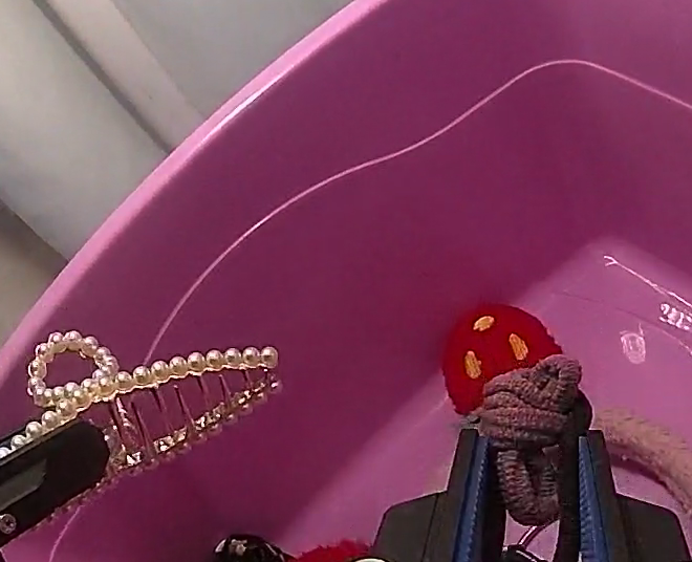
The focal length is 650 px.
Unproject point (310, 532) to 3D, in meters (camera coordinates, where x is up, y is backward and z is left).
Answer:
(-0.129, -0.321, 0.023)

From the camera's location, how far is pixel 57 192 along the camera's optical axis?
1.195 ft

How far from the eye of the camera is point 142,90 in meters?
0.38

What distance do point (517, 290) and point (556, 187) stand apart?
0.06 metres

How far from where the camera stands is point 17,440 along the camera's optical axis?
0.506 ft

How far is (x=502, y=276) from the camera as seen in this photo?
30.9 centimetres

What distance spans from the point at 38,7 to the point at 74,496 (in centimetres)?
31.1

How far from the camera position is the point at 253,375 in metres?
0.20

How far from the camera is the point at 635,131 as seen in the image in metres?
0.24

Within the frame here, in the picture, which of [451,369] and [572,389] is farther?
[451,369]

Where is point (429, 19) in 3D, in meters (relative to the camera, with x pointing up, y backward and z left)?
(0.094, -0.218, -0.026)

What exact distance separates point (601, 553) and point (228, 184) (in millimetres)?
175

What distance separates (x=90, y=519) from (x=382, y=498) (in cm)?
14.5

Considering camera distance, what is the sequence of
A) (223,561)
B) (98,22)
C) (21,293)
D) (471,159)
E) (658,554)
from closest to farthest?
(658,554) < (471,159) < (223,561) < (98,22) < (21,293)

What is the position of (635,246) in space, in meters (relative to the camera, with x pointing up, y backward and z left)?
(0.018, -0.302, -0.145)

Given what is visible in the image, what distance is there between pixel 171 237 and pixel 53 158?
0.618ft

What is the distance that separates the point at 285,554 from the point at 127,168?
10.11 inches

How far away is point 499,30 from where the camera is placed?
0.23 m

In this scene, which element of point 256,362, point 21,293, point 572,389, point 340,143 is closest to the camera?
point 572,389

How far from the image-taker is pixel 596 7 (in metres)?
0.21

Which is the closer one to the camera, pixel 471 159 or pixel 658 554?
pixel 658 554

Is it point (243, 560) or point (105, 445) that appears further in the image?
point (243, 560)

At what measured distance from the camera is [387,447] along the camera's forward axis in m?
0.32
